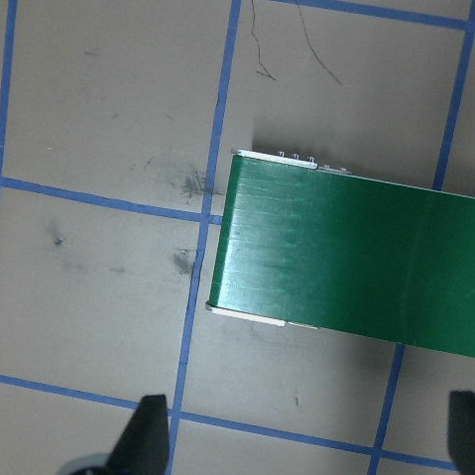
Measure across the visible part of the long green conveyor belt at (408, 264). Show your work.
Physical span ≈ 14.5 cm
Edge pixels: (394, 340), (422, 189)
Span in pixels = √((422 − 394)² + (340 − 189)²) = 154 px
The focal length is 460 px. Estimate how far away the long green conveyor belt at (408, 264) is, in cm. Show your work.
Depth = focal length × physical span ÷ span in pixels = 460 × 14.5 ÷ 154 = 43.3 cm
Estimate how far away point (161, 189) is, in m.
0.506
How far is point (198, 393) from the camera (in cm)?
53.7
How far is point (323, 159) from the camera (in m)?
0.490
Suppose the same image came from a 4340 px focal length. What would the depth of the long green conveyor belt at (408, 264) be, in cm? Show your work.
Depth = focal length × physical span ÷ span in pixels = 4340 × 14.5 ÷ 154 = 408.6 cm
